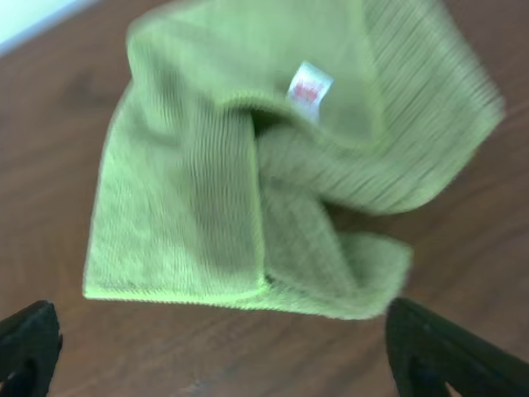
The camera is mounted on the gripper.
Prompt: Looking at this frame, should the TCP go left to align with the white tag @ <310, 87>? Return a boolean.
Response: false

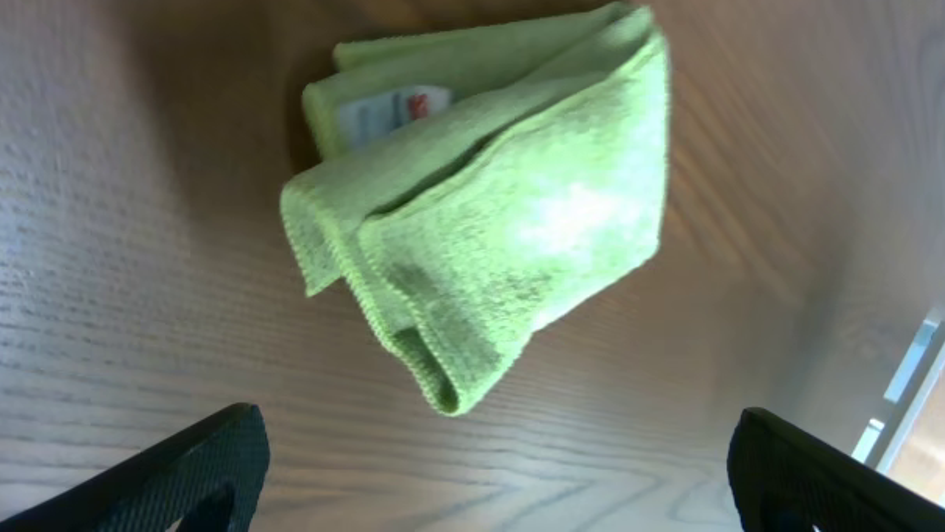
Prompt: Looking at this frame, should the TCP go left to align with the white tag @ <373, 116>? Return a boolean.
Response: true

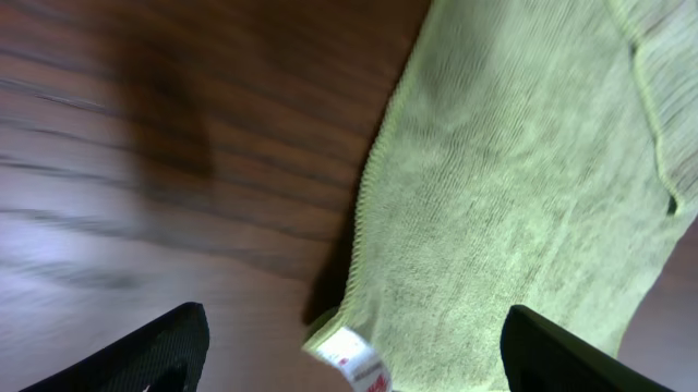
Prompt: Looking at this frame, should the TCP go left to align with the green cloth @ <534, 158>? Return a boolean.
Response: false

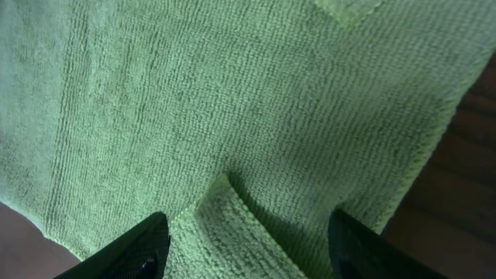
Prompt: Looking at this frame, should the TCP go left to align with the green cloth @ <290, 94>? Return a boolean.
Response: false

